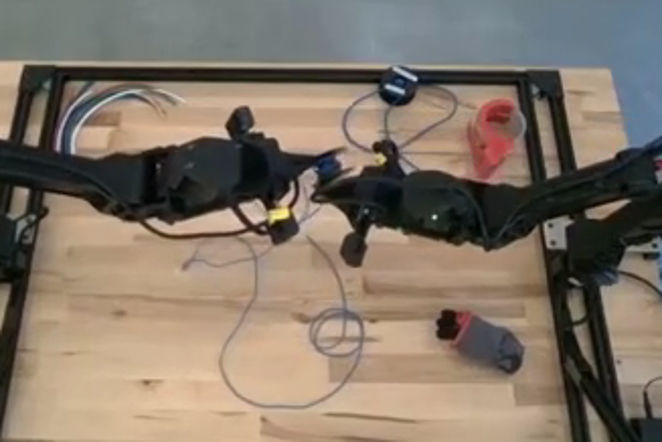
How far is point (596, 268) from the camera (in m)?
0.921
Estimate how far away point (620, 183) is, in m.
0.711
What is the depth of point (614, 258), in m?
0.899
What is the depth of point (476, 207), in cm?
84.4
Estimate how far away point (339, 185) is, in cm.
93.1
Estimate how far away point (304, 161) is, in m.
0.870
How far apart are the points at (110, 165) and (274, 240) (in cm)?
22.3
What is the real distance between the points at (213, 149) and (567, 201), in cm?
41.8
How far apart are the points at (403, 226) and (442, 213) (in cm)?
9.4
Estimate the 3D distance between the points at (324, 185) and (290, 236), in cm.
16.0
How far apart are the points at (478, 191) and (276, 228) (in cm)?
27.3
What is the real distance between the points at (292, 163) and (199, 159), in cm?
18.1
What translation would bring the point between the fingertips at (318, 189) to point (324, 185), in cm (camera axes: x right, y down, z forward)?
0.8, -0.6, -0.9
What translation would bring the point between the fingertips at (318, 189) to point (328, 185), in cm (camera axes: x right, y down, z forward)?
1.4, -0.6, -1.2
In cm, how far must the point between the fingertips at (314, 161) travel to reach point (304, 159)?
2.1
